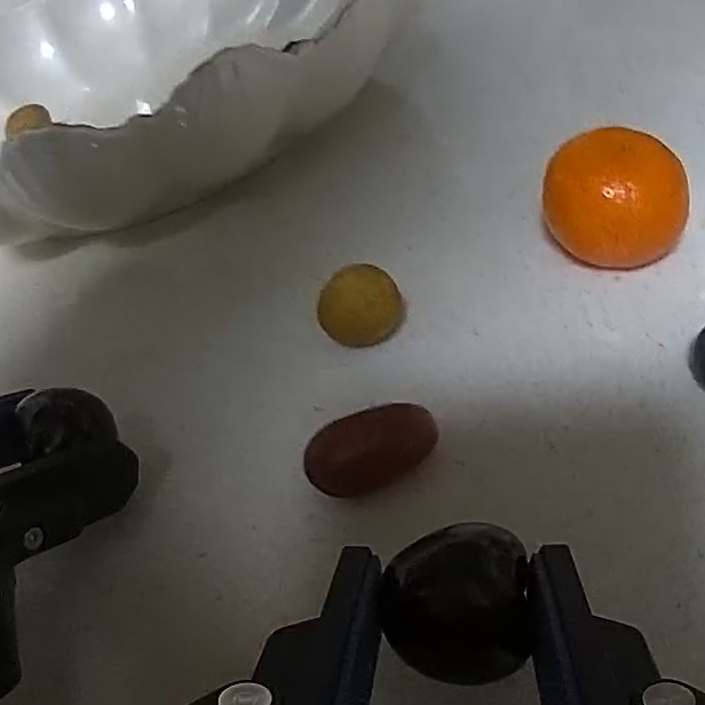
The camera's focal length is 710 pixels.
<question>Which vertical direction in the frame gets the scalloped bowl at (147,124) over to the small golden fruit at (363,305)?</question>
<answer>down</answer>
<question>Left or right: in which direction does the scalloped bowl at (147,124) need to move to be horizontally centred, with the camera kept still?</question>
<answer>right</answer>
<question>If the scalloped bowl at (147,124) were picked up and set down at the small golden fruit at (363,305), which way would it have moved across the image: left or right?</question>
<answer>right</answer>
<question>Is the small golden fruit at (363,305) over 5 centimetres wide? True or false?</question>
<answer>false</answer>
